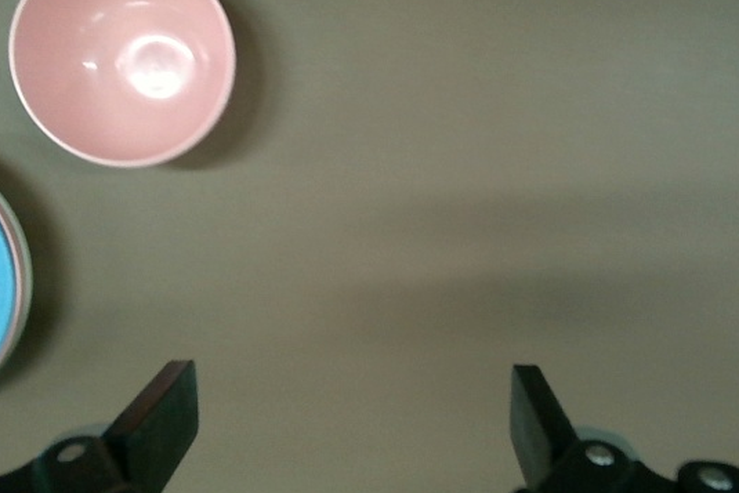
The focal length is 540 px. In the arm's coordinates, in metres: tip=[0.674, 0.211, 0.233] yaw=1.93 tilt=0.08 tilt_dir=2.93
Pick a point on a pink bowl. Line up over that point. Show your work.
Pink bowl: at (122, 43)
Spot straight below the gripper: (363, 247)
Error right in the image ~ -0.164 m
Error up in the image ~ 0.149 m
Image right, in the arm's axes = (cos(yaw), sin(yaw)) = (cos(1.93), sin(1.93)) = (-0.352, 0.936)
Image up, in the arm's axes = (-sin(yaw), cos(yaw)) = (-0.936, -0.352)
Move = error right * image right + error up * image up = -0.164 * (-0.352, 0.936) + 0.149 * (-0.936, -0.352) = (-0.082, -0.206) m
Target = tip + move = (0.674, 0.211) + (-0.082, -0.206) = (0.592, 0.005) m
Length of the move = sqrt((-0.082)**2 + (-0.206)**2) = 0.222 m
Already lined up (within 0.02 m)? 0.222 >= 0.02, so no
